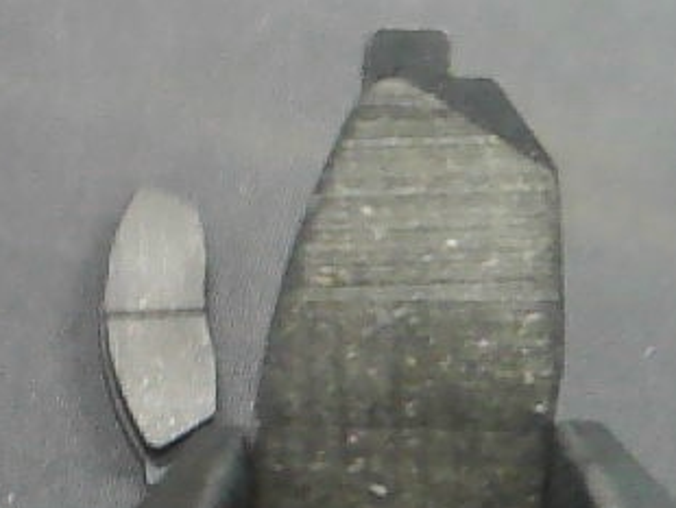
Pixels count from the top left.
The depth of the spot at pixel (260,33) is 463 mm.
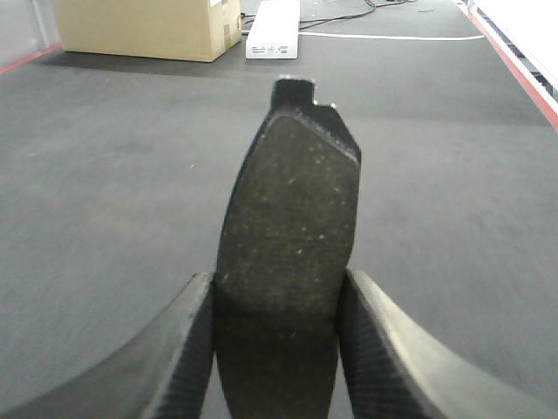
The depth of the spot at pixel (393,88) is 963 mm.
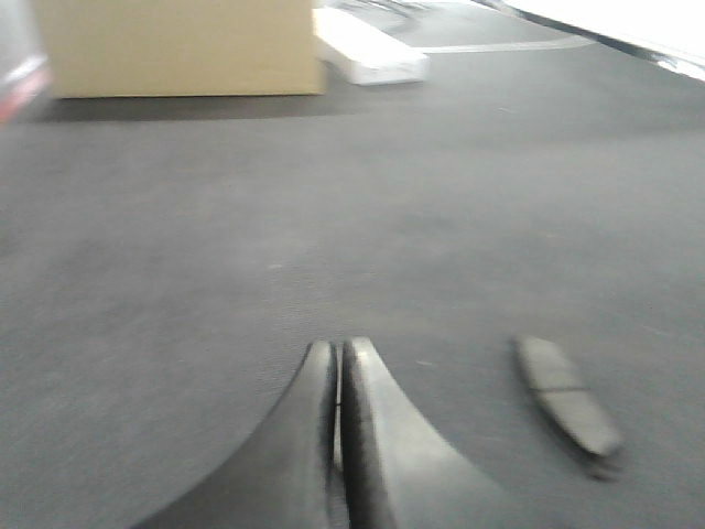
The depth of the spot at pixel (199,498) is 73 mm.
